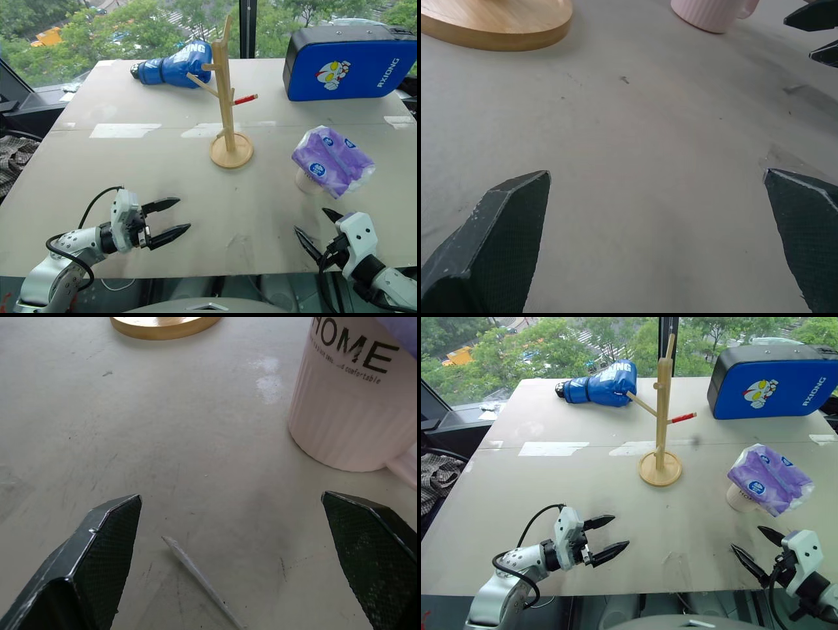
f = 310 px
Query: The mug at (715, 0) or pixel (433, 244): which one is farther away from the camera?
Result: The mug at (715, 0).
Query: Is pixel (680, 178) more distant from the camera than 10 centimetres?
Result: Yes.
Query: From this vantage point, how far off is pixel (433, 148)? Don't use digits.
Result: Thirteen centimetres.
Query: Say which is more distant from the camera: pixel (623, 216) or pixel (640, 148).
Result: Pixel (640, 148).
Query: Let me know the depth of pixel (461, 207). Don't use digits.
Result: Twelve centimetres.
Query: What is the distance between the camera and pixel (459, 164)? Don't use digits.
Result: Thirteen centimetres.
